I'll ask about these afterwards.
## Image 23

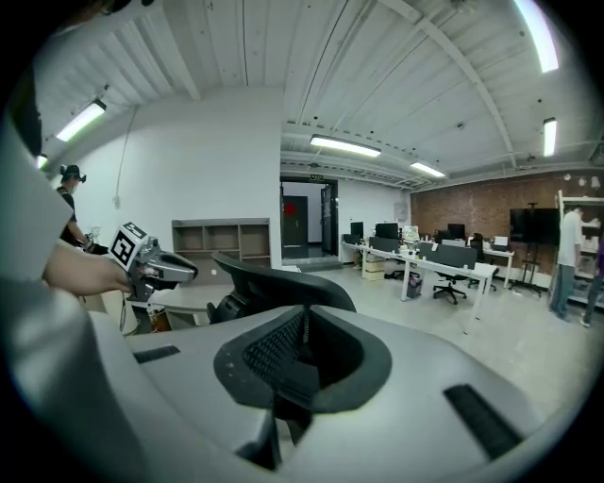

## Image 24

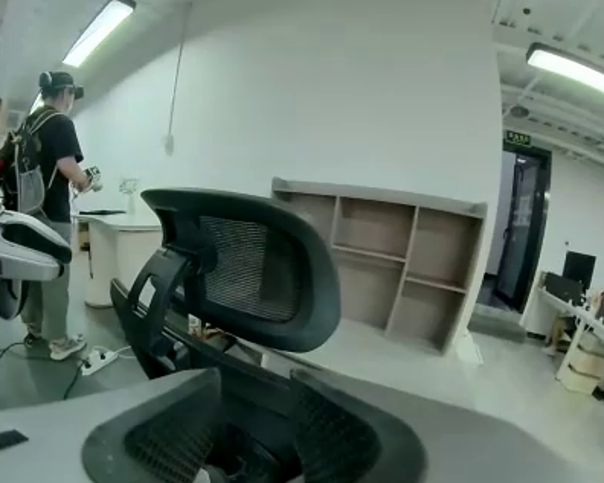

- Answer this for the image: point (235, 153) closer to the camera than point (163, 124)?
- Yes.
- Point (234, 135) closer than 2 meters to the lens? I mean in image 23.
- Yes.
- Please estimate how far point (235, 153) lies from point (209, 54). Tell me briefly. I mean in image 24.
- ~0.87 meters
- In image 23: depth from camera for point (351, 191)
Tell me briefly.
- Roughly 4.45 meters.
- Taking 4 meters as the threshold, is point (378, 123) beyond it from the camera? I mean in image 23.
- No.
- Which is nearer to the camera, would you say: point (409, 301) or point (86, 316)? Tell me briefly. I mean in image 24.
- Pretty sure it's point (409, 301).
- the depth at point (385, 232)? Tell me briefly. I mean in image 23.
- Maybe 2.62 meters.
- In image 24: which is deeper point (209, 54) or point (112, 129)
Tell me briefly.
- My answer is point (112, 129).
